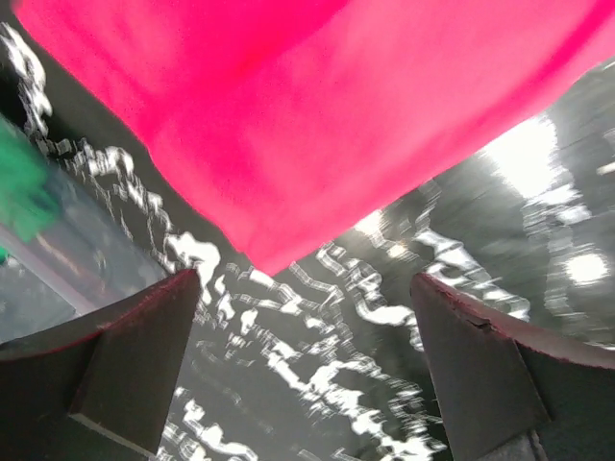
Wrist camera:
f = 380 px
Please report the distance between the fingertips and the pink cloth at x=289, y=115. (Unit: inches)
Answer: About 4.0 inches straight-line.
